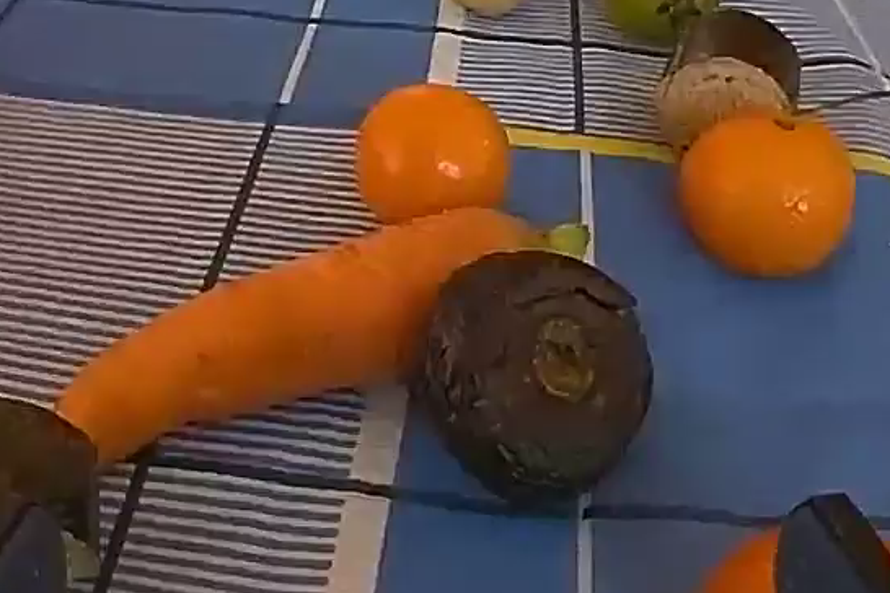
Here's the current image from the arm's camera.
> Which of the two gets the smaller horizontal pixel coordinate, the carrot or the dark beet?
the carrot
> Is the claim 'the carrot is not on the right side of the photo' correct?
yes
